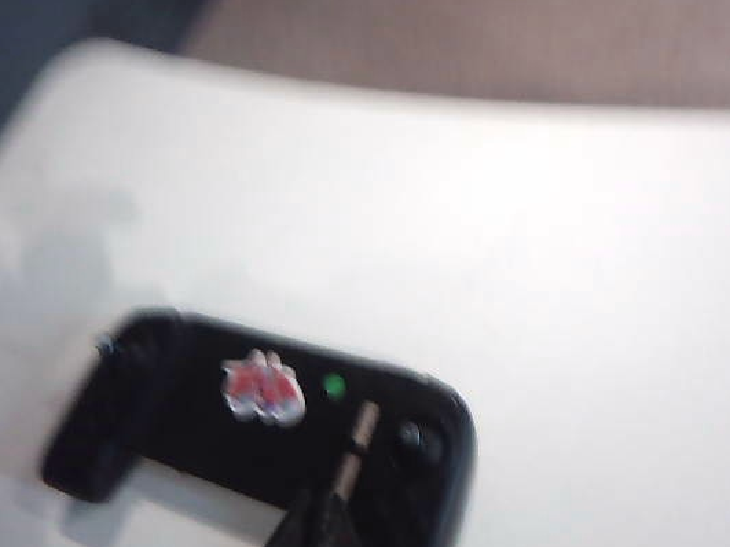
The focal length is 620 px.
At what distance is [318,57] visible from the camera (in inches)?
53.76

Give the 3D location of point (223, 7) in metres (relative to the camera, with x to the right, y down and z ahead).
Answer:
(-0.342, -0.644, 1.535)

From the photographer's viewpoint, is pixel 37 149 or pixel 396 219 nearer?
pixel 396 219

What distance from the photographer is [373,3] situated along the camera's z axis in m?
1.382

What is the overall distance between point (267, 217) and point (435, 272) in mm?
122

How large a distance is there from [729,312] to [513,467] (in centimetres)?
12.9

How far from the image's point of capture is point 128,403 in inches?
13.30

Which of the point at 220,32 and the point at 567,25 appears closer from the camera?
the point at 567,25

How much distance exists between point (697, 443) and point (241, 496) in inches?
8.91

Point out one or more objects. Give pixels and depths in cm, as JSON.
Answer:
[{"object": "remote control", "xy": [206, 432], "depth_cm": 32.5}]

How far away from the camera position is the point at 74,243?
452 millimetres

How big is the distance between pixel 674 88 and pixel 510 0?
382 millimetres

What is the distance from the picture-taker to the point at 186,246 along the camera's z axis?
16.52 inches

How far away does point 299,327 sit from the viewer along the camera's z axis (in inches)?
14.48

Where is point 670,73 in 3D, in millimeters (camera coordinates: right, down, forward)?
(535, -351, 1092)

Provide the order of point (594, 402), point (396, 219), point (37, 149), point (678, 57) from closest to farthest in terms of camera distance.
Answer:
point (594, 402) < point (396, 219) < point (37, 149) < point (678, 57)

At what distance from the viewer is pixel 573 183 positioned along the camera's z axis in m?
0.354

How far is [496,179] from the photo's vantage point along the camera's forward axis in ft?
1.216
